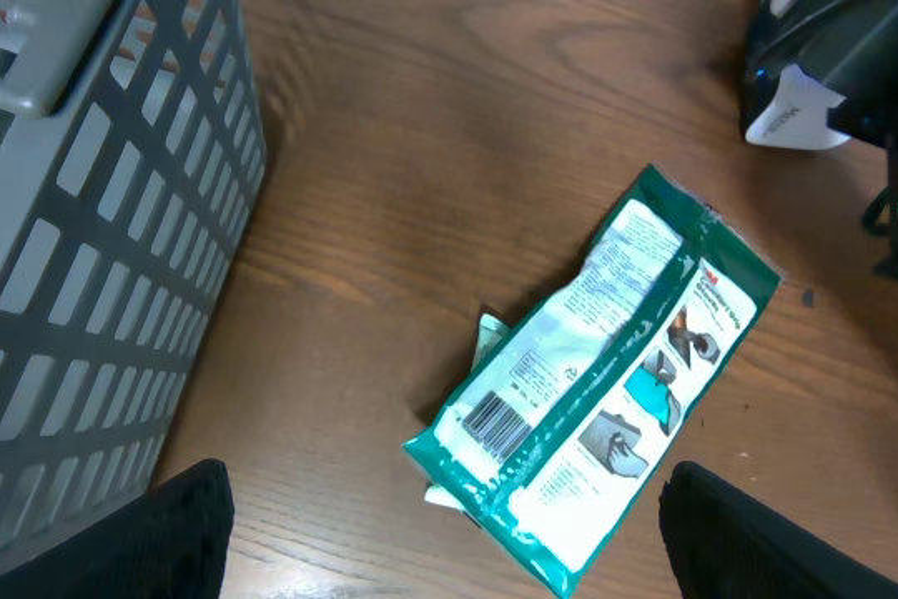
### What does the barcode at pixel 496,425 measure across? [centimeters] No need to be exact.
Looks like 4 centimeters.

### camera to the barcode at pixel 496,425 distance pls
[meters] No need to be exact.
The barcode at pixel 496,425 sits about 0.34 meters away.

